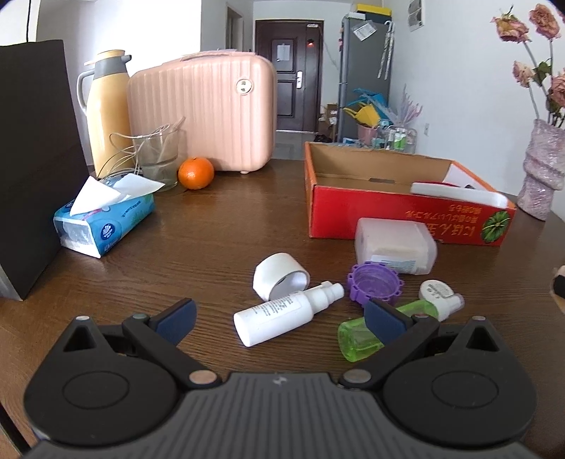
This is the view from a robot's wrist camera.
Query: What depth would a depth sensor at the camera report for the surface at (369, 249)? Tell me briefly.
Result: Roughly 0.256 m.
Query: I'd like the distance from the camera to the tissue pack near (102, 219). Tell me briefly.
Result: 0.275 m.
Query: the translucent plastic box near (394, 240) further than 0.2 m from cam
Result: Yes
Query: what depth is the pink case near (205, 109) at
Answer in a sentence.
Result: I'd say 0.429 m.
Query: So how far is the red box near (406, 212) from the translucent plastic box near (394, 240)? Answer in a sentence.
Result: They're about 0.057 m apart.
